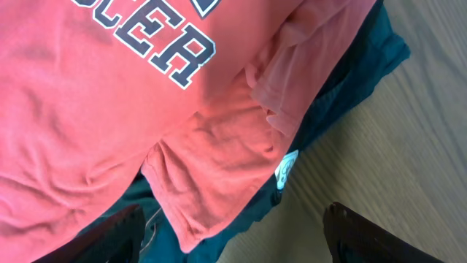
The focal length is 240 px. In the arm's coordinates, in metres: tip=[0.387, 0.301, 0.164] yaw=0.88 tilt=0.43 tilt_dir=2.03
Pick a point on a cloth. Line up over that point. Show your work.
Cloth: pixel (211, 161)
Going straight down, the gripper lands at: (208, 159)
Gap right in the picture: about 0.003 m
Gap up in the picture: about -0.002 m
Picture right, in the arm's axes = (cos(yaw), sin(yaw)) = (cos(0.88), sin(0.88)) = (0.637, 0.771)
Picture up, in the arm's axes = (-sin(yaw), cos(yaw)) = (-0.771, 0.637)
Move = gap right * picture right + gap up * picture up = 0.003 * (0.637, 0.771) + (-0.002) * (-0.771, 0.637) = (0.003, 0.001) m
Goal = tip + move = (0.387, 0.301) + (0.003, 0.001) = (0.390, 0.302) m
Length of the move = sqrt(0.003^2 + 0.001^2) = 0.003 m
Lined up already (within 0.02 m)? 0.003 < 0.02, so yes
